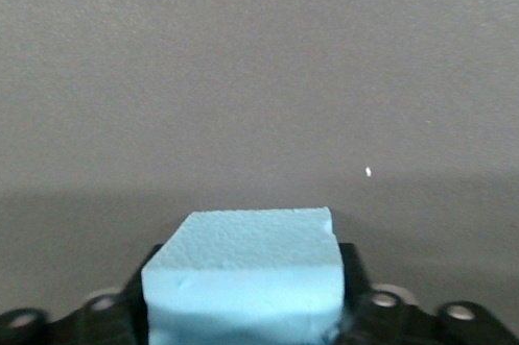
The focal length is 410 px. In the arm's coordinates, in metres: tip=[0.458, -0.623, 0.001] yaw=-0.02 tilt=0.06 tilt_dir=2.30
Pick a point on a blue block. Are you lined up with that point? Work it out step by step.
Blue block: at (243, 289)
Spot straight below the gripper: (255, 279)
Error right in the picture ≈ 0.003 m
Error up in the picture ≈ 0.019 m, ignoring height (the point only appears below the landing spot because of the viewpoint)
Picture right, in the arm's axes = (cos(yaw), sin(yaw)) = (cos(-0.02), sin(-0.02)) = (1.000, -0.020)
Picture up, in the arm's axes = (-sin(yaw), cos(yaw)) = (0.020, 1.000)
Move = error right * picture right + error up * picture up = 0.003 * (1.000, -0.020) + 0.019 * (0.020, 1.000) = (0.003, 0.019) m
Goal = tip + move = (0.458, -0.623) + (0.003, 0.019) = (0.461, -0.604) m
Distance to move = sqrt(0.003^2 + 0.019^2) = 0.019 m
Lined up (within 0.02 m)? 0.019 < 0.02, so yes
